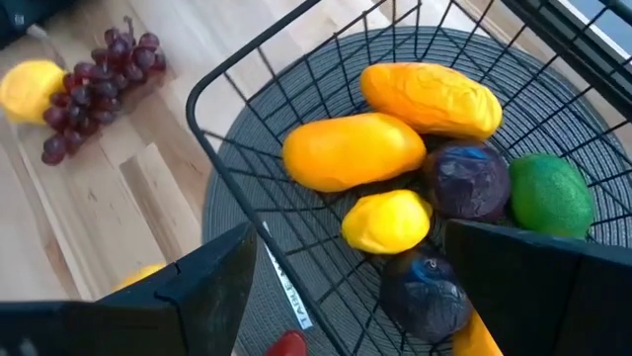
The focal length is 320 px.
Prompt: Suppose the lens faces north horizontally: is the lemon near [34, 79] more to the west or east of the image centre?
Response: West.

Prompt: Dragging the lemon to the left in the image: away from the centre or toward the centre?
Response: Away from the centre.

